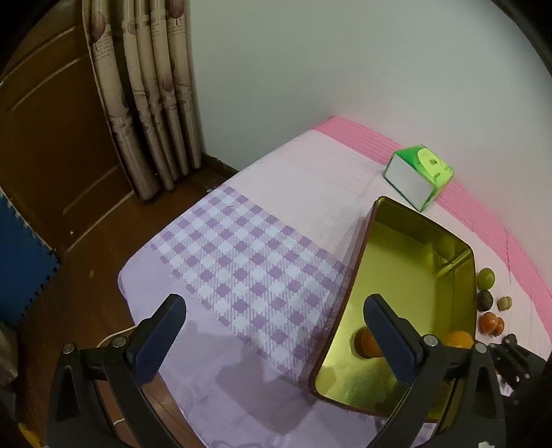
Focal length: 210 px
Question: When you look at this picture and think about how far things are from the camera, which would you say is nearer, the surface at (394, 302) or the surface at (218, 196)?
Answer: Between the surface at (394, 302) and the surface at (218, 196), the one more in the foreground is the surface at (394, 302).

Question: Quick one: the curtain at (145, 97) or the surface at (339, 346), which is farther out from the camera?
Answer: Of the surface at (339, 346) and the curtain at (145, 97), the more remote from the camera is the curtain at (145, 97).

Question: Which is the more distant of the surface at (336, 98) and the surface at (292, 374)?
Answer: Looking at the surface at (336, 98) and the surface at (292, 374), the one further back is the surface at (336, 98).

